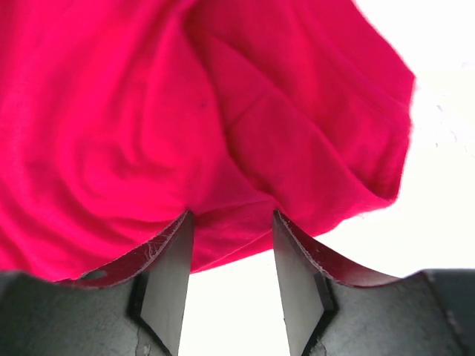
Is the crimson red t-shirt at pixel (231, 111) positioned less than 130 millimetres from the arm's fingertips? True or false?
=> true
